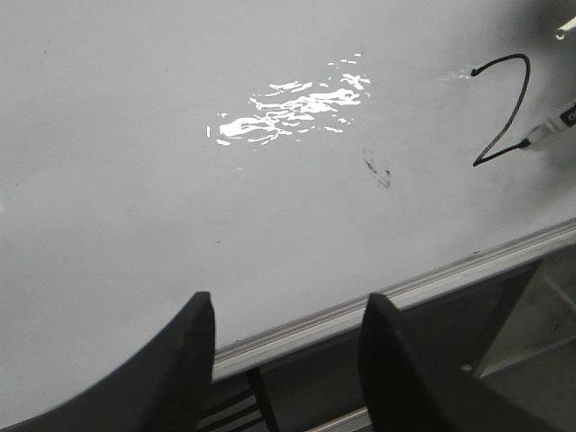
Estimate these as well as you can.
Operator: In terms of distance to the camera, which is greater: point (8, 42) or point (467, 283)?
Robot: point (467, 283)
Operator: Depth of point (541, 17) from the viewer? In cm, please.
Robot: 28.1
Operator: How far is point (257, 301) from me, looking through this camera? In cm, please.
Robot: 28.1
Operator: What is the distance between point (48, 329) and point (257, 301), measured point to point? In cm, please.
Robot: 12.0
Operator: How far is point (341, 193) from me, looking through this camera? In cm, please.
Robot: 28.2
